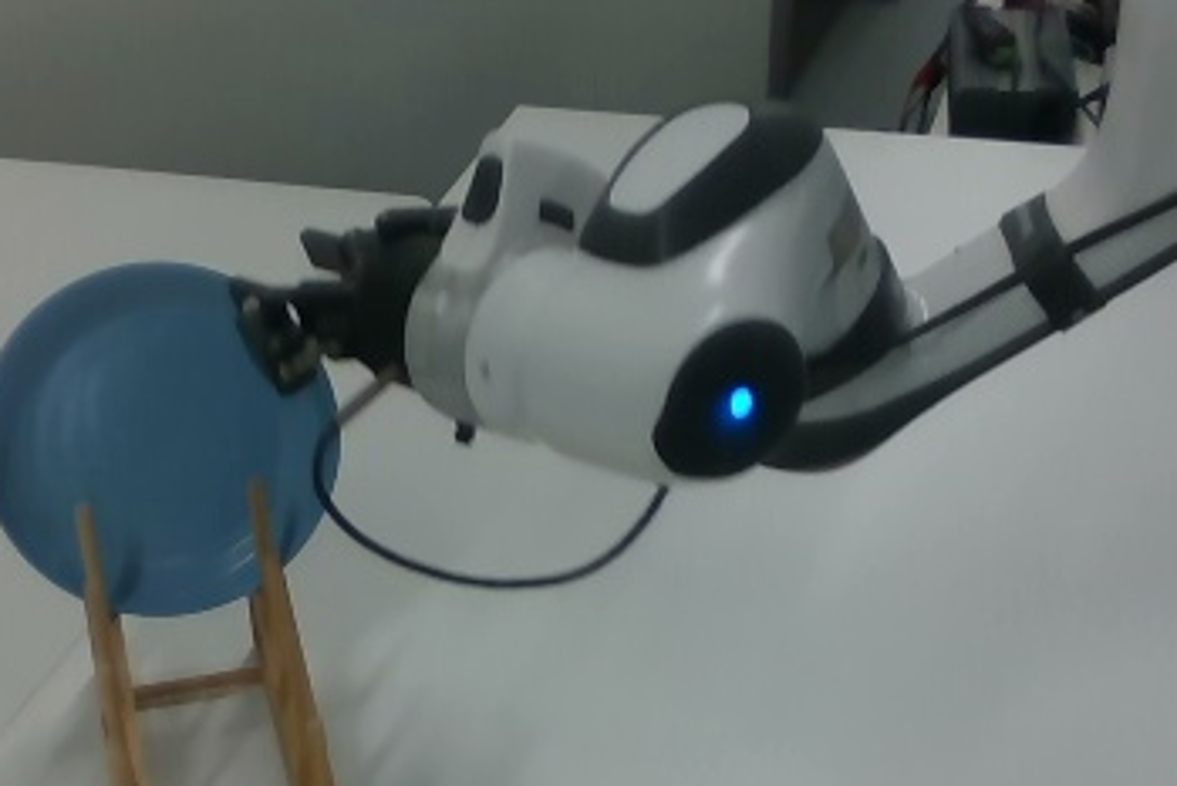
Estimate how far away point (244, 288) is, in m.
1.07
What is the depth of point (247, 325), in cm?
102.5
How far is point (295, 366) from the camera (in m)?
1.00
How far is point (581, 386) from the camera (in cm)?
83.6
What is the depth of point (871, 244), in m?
0.89
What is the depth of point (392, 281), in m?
0.95
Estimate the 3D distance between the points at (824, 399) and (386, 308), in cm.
20.5
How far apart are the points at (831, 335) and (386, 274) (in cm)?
21.0
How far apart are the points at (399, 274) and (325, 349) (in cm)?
6.6
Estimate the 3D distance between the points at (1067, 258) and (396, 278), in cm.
29.7
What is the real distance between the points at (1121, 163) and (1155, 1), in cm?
7.5
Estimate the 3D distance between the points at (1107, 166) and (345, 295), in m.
0.35
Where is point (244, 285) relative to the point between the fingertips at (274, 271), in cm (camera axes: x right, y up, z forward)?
-1.4, -1.2, -2.6
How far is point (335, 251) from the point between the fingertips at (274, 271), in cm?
3.8
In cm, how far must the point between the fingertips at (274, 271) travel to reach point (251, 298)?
4.0
